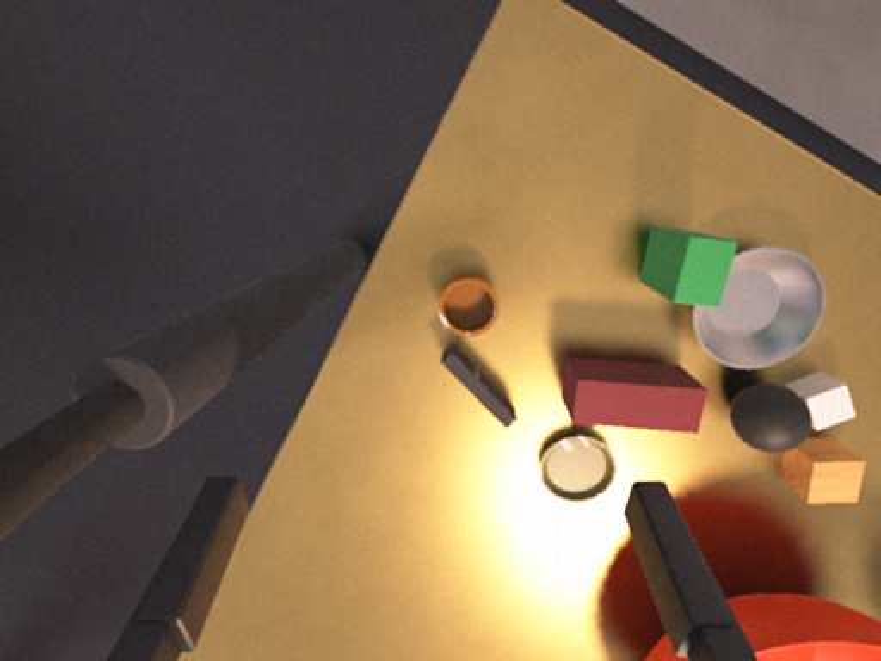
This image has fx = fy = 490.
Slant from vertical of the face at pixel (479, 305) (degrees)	90
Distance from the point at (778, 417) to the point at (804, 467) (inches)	2.9
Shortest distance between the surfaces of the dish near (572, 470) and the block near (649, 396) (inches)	1.2
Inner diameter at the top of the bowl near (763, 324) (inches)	3.5
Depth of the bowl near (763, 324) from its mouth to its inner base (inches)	0.8
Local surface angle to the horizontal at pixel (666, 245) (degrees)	90
